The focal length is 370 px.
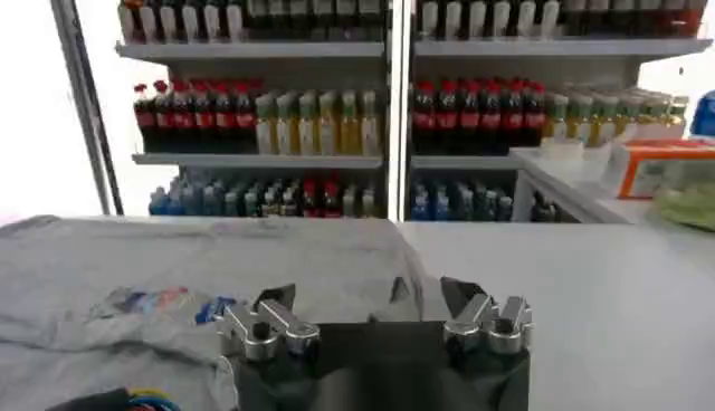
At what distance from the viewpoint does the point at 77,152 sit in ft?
6.640

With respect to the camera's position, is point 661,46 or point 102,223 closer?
point 102,223

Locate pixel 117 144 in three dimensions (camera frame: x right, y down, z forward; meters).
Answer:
(-1.333, -0.372, 2.005)

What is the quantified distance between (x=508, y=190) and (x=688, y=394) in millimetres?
1171

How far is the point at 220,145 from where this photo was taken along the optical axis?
129.2 centimetres

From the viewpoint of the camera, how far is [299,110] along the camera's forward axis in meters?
1.273

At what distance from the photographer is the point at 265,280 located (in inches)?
15.12

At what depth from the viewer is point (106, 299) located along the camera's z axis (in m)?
0.352

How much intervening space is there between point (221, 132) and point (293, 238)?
948mm

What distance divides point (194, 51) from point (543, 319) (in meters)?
1.280

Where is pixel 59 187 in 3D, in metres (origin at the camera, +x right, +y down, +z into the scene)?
(-1.741, -0.148, 2.111)

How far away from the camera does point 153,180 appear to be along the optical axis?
2.060m

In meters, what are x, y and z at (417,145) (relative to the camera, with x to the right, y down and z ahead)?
(0.187, -0.225, 1.246)

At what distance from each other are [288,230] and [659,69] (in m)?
1.628

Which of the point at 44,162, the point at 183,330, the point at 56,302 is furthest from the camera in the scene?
the point at 44,162

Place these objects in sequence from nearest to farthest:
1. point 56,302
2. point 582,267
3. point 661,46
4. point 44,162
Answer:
1. point 56,302
2. point 582,267
3. point 661,46
4. point 44,162

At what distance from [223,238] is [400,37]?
800mm

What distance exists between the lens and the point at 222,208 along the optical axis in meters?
1.372

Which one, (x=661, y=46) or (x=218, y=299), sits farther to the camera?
(x=661, y=46)

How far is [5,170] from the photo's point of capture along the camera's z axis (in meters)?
2.097

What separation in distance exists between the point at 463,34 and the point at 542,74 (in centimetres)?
47.8

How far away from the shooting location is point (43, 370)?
0.885ft
